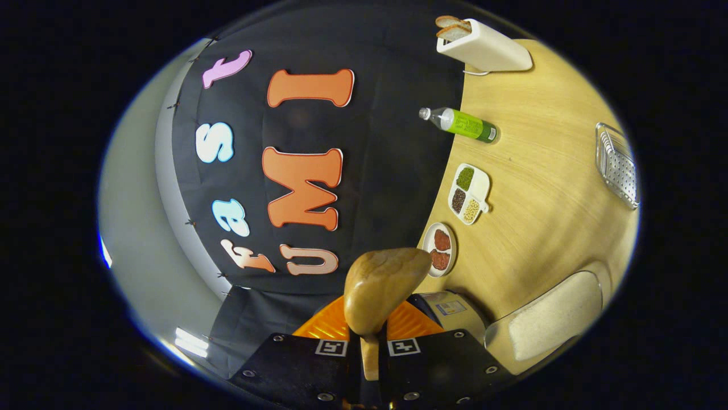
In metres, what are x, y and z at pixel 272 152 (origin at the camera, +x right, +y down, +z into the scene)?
(-0.332, -0.231, 0.563)

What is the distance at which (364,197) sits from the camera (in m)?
0.688

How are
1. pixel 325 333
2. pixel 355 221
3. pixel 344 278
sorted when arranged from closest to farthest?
pixel 325 333 < pixel 355 221 < pixel 344 278

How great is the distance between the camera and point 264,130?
20.36 inches

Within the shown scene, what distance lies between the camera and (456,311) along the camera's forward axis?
0.274 m

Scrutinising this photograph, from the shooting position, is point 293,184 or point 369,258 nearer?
point 369,258

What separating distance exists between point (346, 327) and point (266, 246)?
0.851 meters

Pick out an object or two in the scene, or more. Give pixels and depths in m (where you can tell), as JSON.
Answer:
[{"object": "green bottle", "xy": [463, 122], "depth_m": 0.303}, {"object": "white toaster", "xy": [483, 48]}, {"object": "wooden table", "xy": [540, 228]}, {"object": "small plate", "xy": [440, 246], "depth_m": 0.578}, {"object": "wire chopstick holder", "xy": [617, 165]}]

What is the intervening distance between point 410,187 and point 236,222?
80.1cm

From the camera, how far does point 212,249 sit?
2.578 feet

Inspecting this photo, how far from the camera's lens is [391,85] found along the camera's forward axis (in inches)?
17.90

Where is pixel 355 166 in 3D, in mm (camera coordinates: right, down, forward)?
(-36, -169, 617)

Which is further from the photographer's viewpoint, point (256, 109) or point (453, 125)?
point (256, 109)

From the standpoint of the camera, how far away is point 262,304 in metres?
0.951

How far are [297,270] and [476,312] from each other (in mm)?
841

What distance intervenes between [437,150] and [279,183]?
1.964ft

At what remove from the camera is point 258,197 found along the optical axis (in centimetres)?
65.2

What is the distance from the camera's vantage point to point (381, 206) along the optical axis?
71.3 cm
